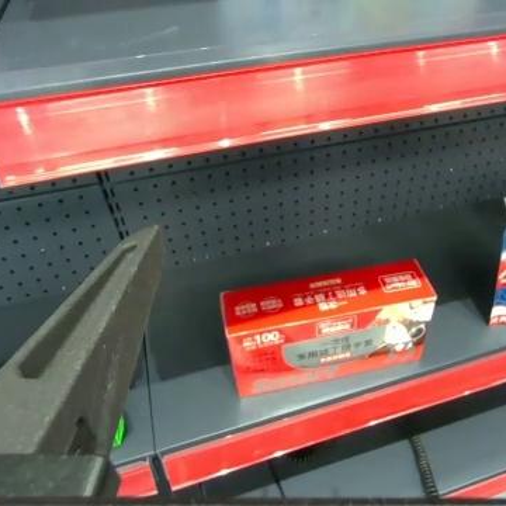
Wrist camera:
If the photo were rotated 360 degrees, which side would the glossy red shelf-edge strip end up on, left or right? left
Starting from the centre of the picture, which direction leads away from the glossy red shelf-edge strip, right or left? right
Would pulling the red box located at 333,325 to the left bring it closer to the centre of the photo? yes
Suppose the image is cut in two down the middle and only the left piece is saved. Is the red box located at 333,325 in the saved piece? no
